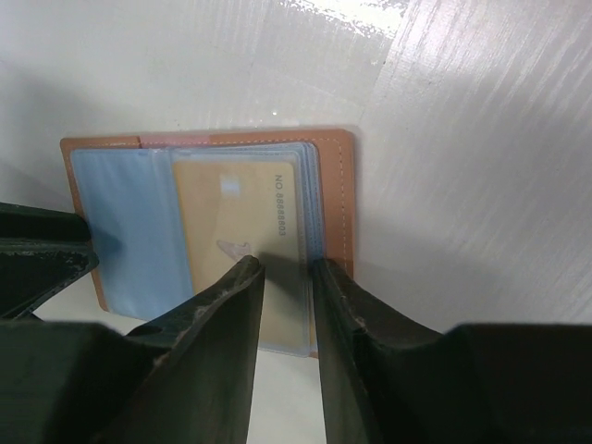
Distance between end-effector fingertips and the tan credit card at pixel (237, 205)?
A. 89 mm
B. 33 mm
C. 54 mm
D. 21 mm
B. 33 mm
